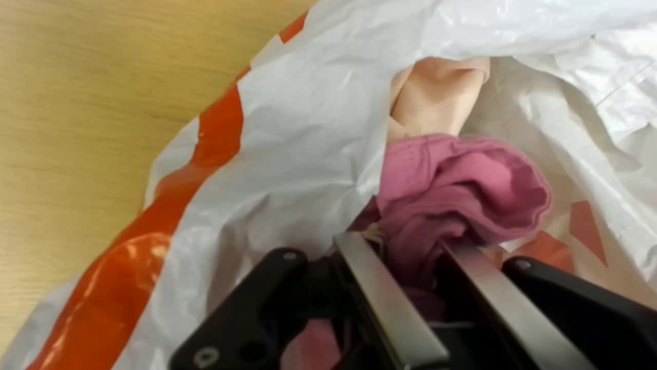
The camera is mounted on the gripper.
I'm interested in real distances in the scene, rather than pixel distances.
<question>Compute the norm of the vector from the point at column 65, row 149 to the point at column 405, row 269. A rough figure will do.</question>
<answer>23 cm.</answer>
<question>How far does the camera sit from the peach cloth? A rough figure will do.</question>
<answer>17 cm.</answer>
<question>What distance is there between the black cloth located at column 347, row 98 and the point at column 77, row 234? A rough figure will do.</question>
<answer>Not in the image.</answer>
